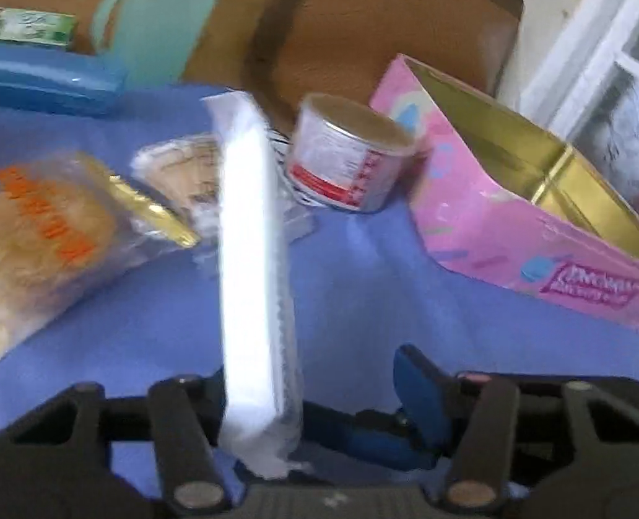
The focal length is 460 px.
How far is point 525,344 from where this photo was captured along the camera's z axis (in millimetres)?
280

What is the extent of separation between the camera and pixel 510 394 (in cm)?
8.9

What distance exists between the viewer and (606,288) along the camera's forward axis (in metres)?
0.329

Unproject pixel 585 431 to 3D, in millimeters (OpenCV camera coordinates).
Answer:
(51, 33, 73)

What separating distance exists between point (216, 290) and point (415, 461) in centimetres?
12.0

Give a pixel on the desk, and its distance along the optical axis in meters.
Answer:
(384, 295), 0.256 meters

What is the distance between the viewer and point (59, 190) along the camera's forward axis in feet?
0.581

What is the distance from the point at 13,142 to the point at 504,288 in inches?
13.72

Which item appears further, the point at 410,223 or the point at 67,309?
the point at 410,223

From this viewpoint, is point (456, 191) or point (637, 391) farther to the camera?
point (456, 191)

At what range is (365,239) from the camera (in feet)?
0.956

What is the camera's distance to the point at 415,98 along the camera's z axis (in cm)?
39.8

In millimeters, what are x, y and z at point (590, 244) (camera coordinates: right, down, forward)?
(199, -10, 298)

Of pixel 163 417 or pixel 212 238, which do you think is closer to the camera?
pixel 163 417

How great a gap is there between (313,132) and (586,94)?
1.855 feet

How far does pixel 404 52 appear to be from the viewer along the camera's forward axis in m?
0.512

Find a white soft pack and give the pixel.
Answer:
(255, 257)

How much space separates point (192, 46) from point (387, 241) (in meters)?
0.256

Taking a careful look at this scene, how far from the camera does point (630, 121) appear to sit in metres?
0.562
